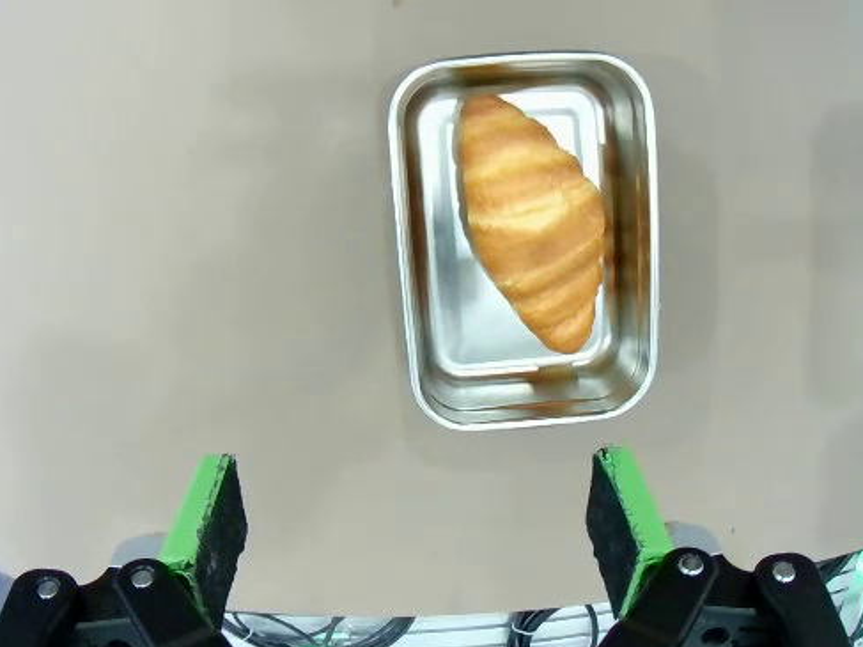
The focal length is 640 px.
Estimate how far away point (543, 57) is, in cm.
28.9
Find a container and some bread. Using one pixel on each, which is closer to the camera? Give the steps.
Container: pixel (484, 374), depth ≈ 37.7 cm
Bread: pixel (530, 206), depth ≈ 30.6 cm
Comparison: 30.6 < 37.7
Answer: bread
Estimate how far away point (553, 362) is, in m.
0.37
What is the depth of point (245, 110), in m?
0.35
